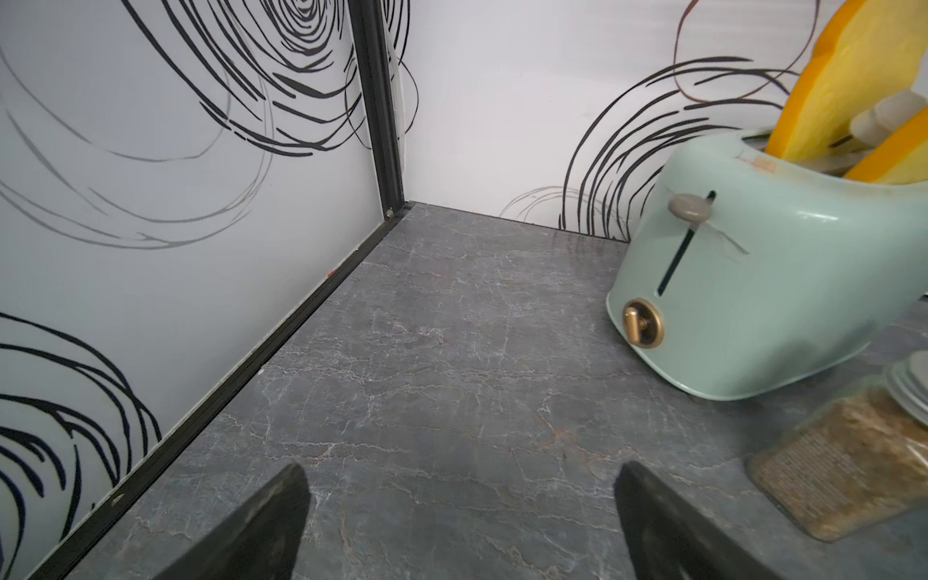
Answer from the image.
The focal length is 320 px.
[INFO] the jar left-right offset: Right: 8.2 in
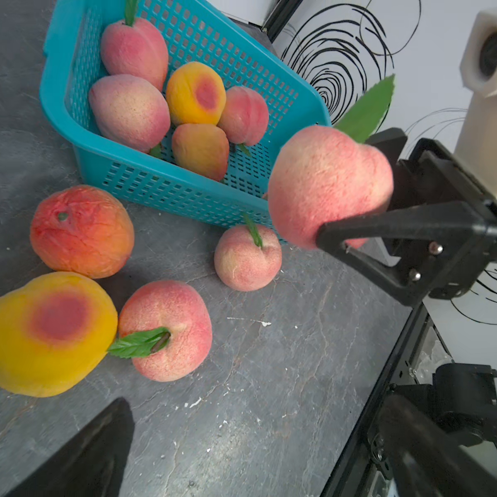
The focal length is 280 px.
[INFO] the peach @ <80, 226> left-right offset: Left: 5.1 in
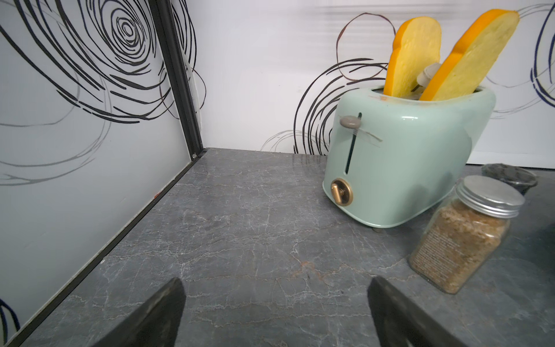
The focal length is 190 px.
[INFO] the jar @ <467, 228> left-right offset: Right: 6.9 in
